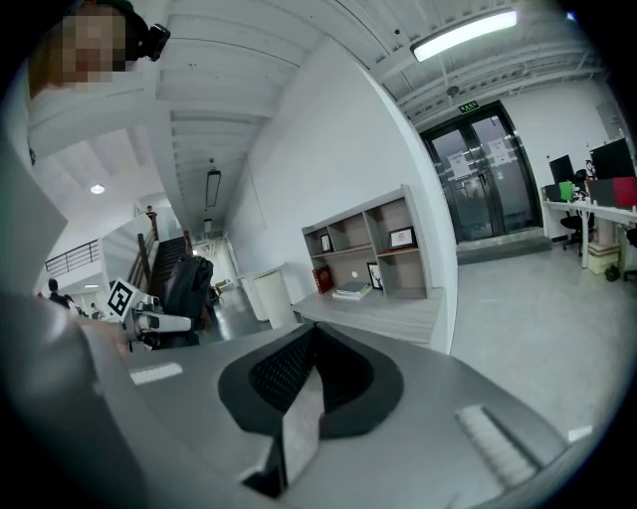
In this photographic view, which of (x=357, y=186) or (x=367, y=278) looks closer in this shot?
(x=357, y=186)

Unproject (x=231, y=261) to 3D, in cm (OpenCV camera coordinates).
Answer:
(-290.0, 38.8, 477.4)

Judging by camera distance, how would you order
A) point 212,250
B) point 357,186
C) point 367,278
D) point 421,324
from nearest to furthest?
point 421,324, point 357,186, point 367,278, point 212,250

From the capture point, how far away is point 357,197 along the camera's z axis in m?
0.991

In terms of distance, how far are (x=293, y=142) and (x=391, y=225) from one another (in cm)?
122.8

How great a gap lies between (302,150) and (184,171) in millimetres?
2144

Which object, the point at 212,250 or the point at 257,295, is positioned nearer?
the point at 257,295

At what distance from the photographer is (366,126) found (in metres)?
0.776

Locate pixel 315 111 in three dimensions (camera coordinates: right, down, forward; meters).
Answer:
(-0.005, -1.182, 1.005)

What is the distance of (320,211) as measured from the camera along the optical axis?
1.286 m

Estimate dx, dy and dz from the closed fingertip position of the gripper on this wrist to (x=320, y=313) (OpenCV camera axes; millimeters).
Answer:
(43, 371, 857)

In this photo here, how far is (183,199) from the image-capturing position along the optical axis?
8.325ft

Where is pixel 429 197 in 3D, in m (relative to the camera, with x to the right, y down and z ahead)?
(0.614, -0.289, 0.672)

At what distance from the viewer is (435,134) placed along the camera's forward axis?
208.6cm

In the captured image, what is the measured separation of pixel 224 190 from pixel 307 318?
3.323 metres

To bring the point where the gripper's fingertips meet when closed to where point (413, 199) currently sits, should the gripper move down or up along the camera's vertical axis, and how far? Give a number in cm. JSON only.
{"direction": "up", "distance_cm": 34.2}

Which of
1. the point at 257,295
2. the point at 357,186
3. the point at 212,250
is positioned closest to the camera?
the point at 357,186

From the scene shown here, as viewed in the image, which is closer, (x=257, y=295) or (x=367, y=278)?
(x=367, y=278)

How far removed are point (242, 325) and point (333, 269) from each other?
5.938 ft

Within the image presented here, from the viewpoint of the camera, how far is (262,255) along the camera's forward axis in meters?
2.630

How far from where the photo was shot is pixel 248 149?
2.041 metres

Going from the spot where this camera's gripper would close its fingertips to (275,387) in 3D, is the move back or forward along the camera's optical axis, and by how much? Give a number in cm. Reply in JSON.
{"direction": "back", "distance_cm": 4.6}

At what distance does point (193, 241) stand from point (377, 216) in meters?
5.804

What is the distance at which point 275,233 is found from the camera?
2.020 m

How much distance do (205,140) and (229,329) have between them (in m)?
2.807

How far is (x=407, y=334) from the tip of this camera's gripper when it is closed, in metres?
0.629

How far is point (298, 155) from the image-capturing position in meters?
1.300
